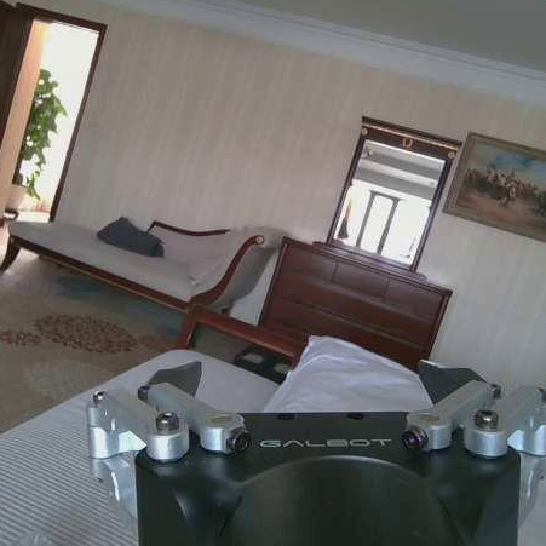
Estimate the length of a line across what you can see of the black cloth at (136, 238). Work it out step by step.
Real span ≈ 45.4 cm
Opposite edges: (106, 226), (162, 249)
Span in the image = √((162 - 106)² + (249 - 226)²) = 61 px
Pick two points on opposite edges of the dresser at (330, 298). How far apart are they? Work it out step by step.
Real span ≈ 113.1 cm
Opposite edges: (272, 281), (437, 330)
Span in the image = √((437 - 272)² + (330 - 281)²) = 172 px
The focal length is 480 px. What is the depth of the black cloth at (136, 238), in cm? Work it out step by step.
Distance from the camera = focal length × real span / span in the image = 480 × 45.4 / 61 = 357.2 cm
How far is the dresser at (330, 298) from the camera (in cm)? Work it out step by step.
Distance from the camera = focal length × real span / span in the image = 480 × 113.1 / 172 = 315.6 cm
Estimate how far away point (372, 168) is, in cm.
353.6
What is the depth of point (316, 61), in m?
3.63
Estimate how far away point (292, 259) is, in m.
3.26
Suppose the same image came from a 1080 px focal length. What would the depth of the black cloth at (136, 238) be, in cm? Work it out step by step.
Distance from the camera = focal length × real span / span in the image = 1080 × 45.4 / 61 = 803.8 cm
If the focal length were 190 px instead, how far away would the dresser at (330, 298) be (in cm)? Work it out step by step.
Distance from the camera = focal length × real span / span in the image = 190 × 113.1 / 172 = 124.9 cm
